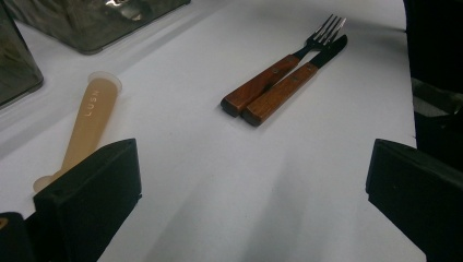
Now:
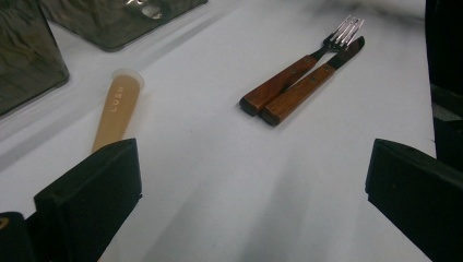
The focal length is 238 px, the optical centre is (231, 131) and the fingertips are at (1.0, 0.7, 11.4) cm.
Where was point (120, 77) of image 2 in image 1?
[96, 80]
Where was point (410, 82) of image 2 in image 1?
[392, 79]
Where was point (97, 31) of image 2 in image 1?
[73, 33]
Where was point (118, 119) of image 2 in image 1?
[93, 124]
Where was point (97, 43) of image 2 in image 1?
[74, 45]
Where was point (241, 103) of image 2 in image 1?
[223, 104]
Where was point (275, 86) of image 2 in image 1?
[257, 86]
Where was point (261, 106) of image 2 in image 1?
[242, 107]
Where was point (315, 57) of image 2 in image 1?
[297, 56]
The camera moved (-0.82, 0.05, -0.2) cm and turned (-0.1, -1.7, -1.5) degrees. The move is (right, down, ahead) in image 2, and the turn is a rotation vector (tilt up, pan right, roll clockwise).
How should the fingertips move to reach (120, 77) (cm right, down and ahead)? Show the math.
In image 1: (96, 80)
Lens distortion: small
Corrected for the turn = (96, 80) rotated by (0.1, 1.7, 1.5) degrees = (106, 77)
Shift in x = 106 - 120 = -14 px
Pixels from centre = 106 - 231 = -125 px
Depth = (focal length · move right - pixels from centre · move ahead) / shift = (238 · (-0.82) - (-125) · (-0.2)) / (-14) = (-195.16 - 25) / (-14) = -220.16 / (-14) = 15.7 cm
Right of the camera = (x - centre x) · depth / focal length = (120 - 231) · 15.7 / 238 = -7.3 cm
Down from the camera = (y - centre y) · depth / focal length = (77 - 131) · 15.7 / 238 = -3.6 cm
Offset = (right, down, depth) - fingertips = (-7.3, -3.6, 15.7) - (1.0, 0.7, 11.4) = (-8.3, -4.3, 4.3) cm
Between the fingers? no
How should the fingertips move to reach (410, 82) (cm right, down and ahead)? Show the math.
In image 1: (392, 79)
Lens distortion: small
Corrected for the turn = (392, 79) rotated by (0.1, 1.7, 1.5) degrees = (404, 82)
Shift in x = 404 - 410 = -6 px, too small to triangulate
Depth by eye ≈ 24.3 cm
Right of the camera ≈ 18.4 cm
Down from the camera ≈ -5.1 cm
Offset = (right, down, depth) - fingertips = (18.4, -5.1, 24.3) - (1.0, 0.7, 11.4) = (17.4, -5.8, 12.9) cm
Between the fingers? no
